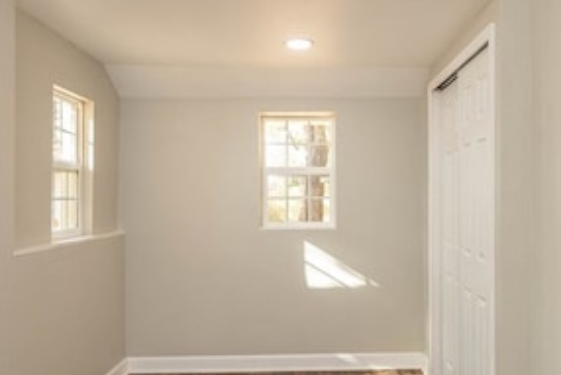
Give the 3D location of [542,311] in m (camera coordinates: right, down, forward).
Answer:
(1.09, 0.52, 2.51)

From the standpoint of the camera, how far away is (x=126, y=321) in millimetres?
4788

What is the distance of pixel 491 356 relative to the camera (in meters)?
2.77

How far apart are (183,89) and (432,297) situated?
2.31 metres

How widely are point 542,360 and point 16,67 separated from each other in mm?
2767

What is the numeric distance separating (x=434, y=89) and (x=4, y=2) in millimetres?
2551

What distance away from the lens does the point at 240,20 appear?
3.30 meters

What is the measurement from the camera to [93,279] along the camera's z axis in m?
4.09

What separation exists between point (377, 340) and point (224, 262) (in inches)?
50.3

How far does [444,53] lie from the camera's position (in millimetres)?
3839

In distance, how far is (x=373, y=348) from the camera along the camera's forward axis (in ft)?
15.2

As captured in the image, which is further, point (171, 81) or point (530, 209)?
point (171, 81)

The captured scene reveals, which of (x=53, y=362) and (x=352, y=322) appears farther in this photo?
(x=352, y=322)

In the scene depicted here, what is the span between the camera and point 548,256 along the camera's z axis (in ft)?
8.09

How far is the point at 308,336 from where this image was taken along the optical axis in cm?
470

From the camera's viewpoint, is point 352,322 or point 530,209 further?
point 352,322

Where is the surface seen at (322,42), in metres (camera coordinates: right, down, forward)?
(0.26, -0.84, 3.68)

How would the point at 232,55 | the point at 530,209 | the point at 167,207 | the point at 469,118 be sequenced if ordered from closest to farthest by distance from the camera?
1. the point at 530,209
2. the point at 469,118
3. the point at 232,55
4. the point at 167,207

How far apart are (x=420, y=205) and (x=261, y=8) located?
2.15 meters

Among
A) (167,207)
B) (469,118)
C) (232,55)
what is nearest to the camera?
(469,118)

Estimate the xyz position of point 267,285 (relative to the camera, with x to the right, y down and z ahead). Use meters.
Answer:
(-0.08, 0.73, 4.74)

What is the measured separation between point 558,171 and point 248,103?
2801 mm

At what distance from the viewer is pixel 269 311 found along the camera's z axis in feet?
15.5
